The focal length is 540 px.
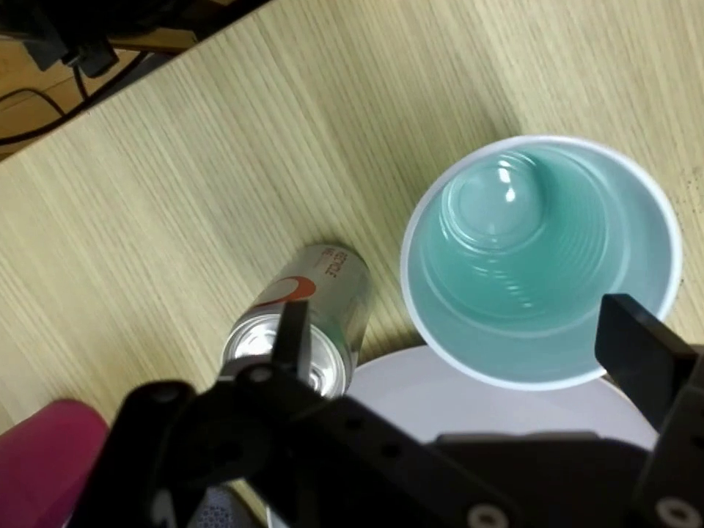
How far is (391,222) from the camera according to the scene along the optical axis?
0.312 meters

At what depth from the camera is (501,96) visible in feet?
0.931

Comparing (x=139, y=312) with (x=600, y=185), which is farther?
(x=139, y=312)

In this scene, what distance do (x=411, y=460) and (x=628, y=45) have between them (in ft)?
0.868

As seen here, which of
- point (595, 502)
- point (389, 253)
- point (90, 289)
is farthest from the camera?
point (90, 289)

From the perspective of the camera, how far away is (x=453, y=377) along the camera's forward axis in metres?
0.327

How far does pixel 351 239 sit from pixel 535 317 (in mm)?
126

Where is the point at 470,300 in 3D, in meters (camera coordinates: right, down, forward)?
(0.054, 0.016, 0.244)

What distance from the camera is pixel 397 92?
290 millimetres

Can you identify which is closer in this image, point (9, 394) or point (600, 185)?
point (600, 185)

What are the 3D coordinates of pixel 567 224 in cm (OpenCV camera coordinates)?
(10.7, -2.0, 26.6)

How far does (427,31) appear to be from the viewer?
0.916 feet

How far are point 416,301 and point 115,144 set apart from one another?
0.222m

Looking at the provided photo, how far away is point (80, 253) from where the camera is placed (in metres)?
0.345

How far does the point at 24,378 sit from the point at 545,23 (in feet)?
1.312

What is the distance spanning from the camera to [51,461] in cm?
32.6

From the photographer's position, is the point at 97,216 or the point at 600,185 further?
the point at 97,216

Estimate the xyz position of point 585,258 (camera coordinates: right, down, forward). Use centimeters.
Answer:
(10.2, -0.2, 23.5)

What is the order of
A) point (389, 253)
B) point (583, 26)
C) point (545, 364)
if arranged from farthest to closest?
1. point (389, 253)
2. point (583, 26)
3. point (545, 364)

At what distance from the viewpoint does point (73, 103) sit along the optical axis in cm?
109.2

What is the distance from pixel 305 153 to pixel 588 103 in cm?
15.3

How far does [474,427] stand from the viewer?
13.24 inches

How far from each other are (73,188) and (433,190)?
251mm
